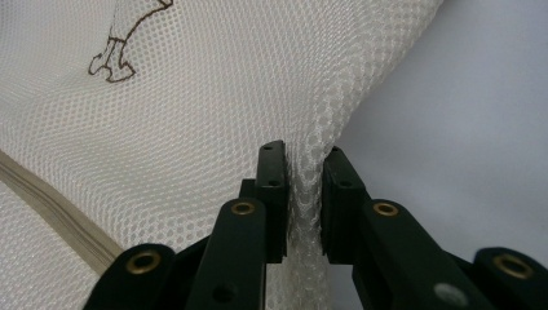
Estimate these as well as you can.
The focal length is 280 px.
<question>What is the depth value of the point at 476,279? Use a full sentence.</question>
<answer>The z-distance from the camera to the point at 476,279 is 2.2 inches.</answer>
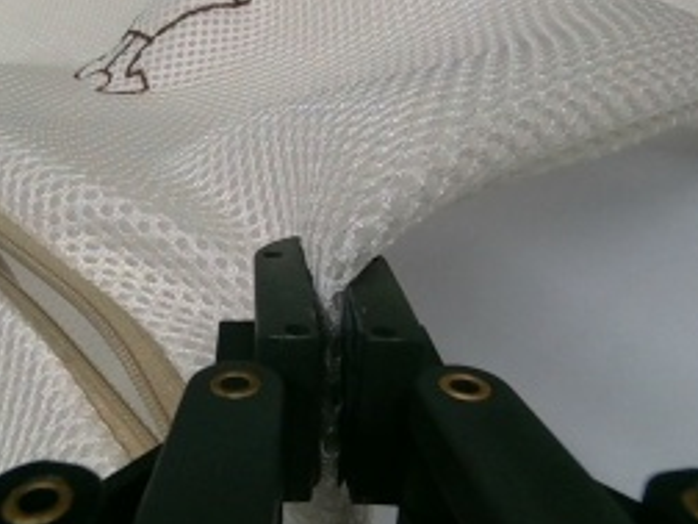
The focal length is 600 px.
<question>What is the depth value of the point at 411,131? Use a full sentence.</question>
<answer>The z-distance from the camera to the point at 411,131 is 4.9 inches.</answer>
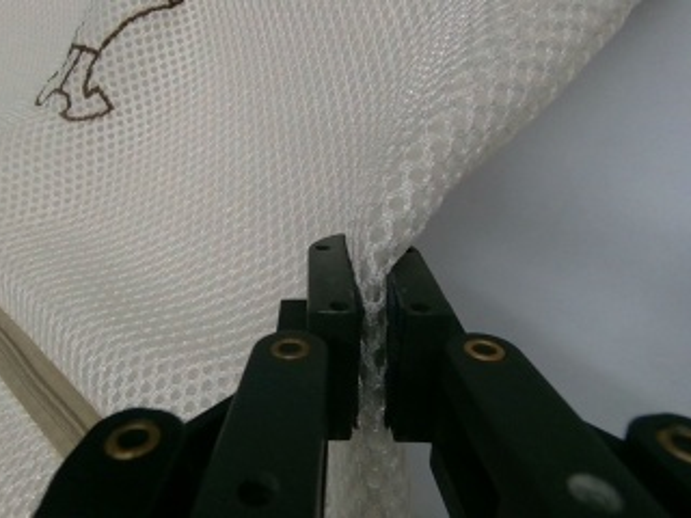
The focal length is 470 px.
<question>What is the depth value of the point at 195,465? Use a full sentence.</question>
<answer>The z-distance from the camera to the point at 195,465 is 2.3 inches.</answer>
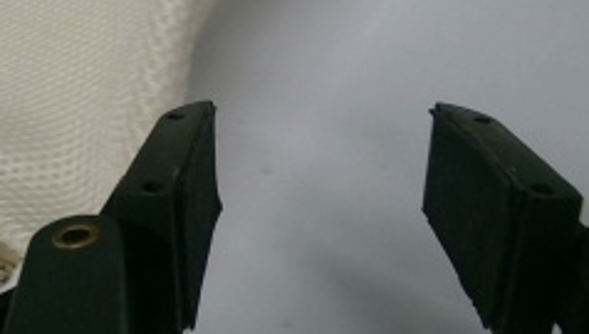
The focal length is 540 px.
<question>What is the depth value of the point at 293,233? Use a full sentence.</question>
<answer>The z-distance from the camera to the point at 293,233 is 5.9 inches.</answer>
